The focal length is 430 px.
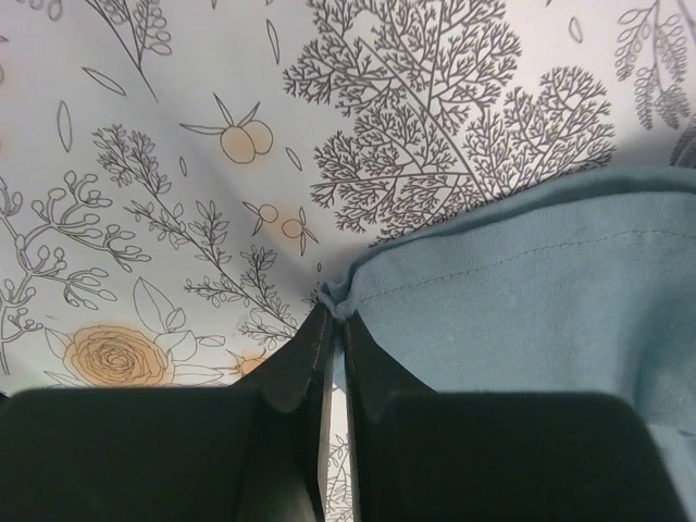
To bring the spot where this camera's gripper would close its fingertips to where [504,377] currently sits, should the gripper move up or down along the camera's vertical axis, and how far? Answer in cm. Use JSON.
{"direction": "down", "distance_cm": 2.8}

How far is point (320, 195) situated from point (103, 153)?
2.49 inches

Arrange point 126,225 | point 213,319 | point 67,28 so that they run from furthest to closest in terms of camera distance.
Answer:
1. point 213,319
2. point 126,225
3. point 67,28

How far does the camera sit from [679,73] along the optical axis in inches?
4.44

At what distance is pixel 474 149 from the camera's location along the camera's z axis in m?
0.123

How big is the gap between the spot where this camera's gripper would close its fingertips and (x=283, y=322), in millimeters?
21

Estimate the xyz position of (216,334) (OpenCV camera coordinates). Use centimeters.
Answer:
(-4.6, 2.6, 16.0)

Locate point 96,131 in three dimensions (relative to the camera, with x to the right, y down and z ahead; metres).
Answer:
(-0.068, -0.037, 0.118)

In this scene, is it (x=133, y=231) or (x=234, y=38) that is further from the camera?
(x=133, y=231)

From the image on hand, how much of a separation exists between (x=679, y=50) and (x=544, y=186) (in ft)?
0.149

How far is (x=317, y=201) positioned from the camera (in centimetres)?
13.1

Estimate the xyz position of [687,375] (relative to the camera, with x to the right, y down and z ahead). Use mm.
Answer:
(138, 44, 166)

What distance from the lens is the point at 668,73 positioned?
0.369 ft

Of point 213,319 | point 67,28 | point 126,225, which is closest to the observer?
point 67,28

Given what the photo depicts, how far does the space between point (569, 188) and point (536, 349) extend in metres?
0.066

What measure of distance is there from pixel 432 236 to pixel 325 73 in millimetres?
60

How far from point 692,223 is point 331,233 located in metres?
0.115

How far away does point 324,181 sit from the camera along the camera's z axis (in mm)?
127

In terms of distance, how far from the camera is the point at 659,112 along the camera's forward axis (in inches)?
4.66

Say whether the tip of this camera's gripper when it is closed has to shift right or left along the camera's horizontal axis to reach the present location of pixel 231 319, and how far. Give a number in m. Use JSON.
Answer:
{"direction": "left", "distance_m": 0.038}

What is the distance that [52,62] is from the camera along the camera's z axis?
10.8 cm

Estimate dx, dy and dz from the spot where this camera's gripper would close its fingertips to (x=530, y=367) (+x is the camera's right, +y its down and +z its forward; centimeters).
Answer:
(7.8, 2.3, 2.1)

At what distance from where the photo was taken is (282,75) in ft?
0.363

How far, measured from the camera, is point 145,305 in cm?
15.2

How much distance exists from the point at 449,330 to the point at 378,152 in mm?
73

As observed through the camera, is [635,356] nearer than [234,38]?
No
